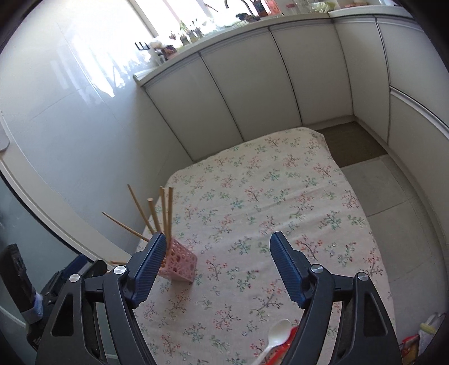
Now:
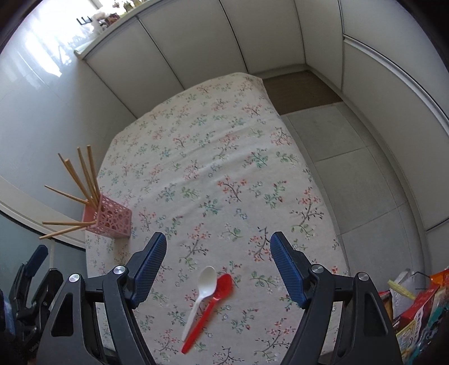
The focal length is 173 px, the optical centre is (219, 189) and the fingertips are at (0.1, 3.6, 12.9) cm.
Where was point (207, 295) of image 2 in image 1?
[277, 344]
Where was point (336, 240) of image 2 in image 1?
[390, 292]
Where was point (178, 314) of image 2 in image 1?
[238, 361]
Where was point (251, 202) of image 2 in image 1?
[326, 262]
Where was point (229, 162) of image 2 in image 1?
[306, 223]
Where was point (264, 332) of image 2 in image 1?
out of view
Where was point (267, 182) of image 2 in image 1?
[340, 243]
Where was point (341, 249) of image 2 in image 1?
[392, 299]
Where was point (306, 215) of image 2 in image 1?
[370, 272]
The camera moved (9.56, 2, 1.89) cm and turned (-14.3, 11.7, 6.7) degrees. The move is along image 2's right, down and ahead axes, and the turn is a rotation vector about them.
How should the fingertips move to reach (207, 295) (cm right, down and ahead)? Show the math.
Same point in image 1: (277, 344)
Lens distortion: too large to triangulate
Estimated depth ≈ 24.0 cm
Right of the camera ≈ -1.9 cm
Down from the camera ≈ 17.1 cm
From the fingertips = (right, down, depth) − fingertips = (-1.9, 17.1, 24.0) − (0.1, 3.6, 12.9) = (-2.0, 13.5, 11.1) cm
Would closing now pinch that exact spot? no
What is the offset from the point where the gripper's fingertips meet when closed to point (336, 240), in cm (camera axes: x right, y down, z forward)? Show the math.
Same point in image 1: (390, 292)
Lens distortion: too large to triangulate
Estimated depth ≈ 21.7 cm
Right of the camera ≈ 18.4 cm
Down from the camera ≈ 8.0 cm
From the fingertips = (right, down, depth) − fingertips = (18.4, 8.0, 21.7) − (0.1, 3.6, 12.9) = (18.3, 4.4, 8.8) cm
Would closing now pinch that exact spot? no
